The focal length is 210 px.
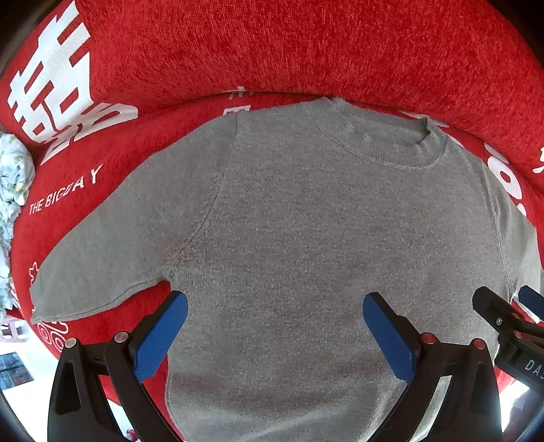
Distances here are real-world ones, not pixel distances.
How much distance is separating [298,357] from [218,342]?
0.062 meters

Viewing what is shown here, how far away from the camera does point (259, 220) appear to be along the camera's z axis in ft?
0.530

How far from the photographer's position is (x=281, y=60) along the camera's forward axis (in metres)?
0.144

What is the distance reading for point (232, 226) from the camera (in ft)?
0.536

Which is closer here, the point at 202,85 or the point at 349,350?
the point at 349,350

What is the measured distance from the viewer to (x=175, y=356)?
0.473 ft

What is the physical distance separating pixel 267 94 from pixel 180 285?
0.724ft

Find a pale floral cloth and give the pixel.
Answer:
(14, 177)

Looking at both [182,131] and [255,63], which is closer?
[255,63]

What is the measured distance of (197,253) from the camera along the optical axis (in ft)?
0.520

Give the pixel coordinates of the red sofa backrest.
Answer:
(306, 48)

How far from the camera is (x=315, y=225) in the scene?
0.155 metres

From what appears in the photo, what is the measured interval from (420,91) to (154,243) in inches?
12.04

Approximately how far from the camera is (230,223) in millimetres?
164

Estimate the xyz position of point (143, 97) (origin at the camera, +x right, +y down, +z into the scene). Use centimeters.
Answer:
(-16.7, -16.9, 18.6)

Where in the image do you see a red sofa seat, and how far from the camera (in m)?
[112,163], 0.195 m

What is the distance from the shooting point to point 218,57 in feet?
0.451

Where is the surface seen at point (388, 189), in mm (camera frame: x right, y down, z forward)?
(98, -36, 158)

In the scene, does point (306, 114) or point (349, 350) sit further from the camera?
point (306, 114)

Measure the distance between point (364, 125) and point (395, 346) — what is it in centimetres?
19.9

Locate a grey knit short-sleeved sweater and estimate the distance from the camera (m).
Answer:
(289, 221), 0.158 m
